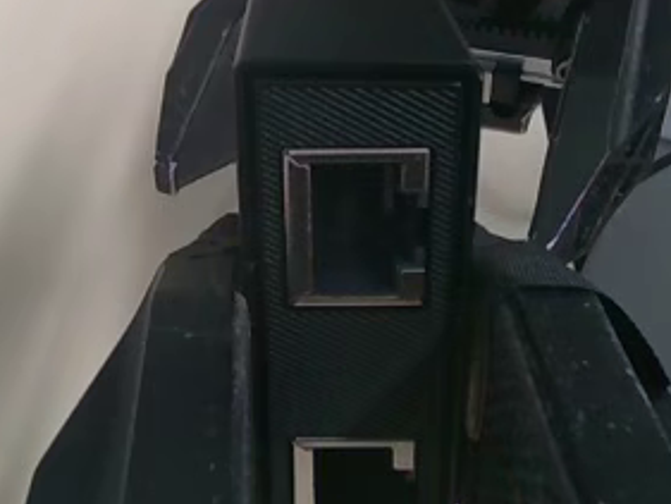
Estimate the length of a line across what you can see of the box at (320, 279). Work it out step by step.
True size: about 1.9 cm
Edges: (244, 279), (462, 279)
Size in pixels = 462 - 244 = 218 px
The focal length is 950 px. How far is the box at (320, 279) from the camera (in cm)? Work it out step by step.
Distance = focal length * true size / size in pixels = 950 * 1.9 / 218 = 8.3 cm
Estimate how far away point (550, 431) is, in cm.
6.4
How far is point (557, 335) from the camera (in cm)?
7.2
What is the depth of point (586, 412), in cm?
6.4
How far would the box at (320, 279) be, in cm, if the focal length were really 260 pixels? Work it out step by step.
Distance = focal length * true size / size in pixels = 260 * 1.9 / 218 = 2.3 cm
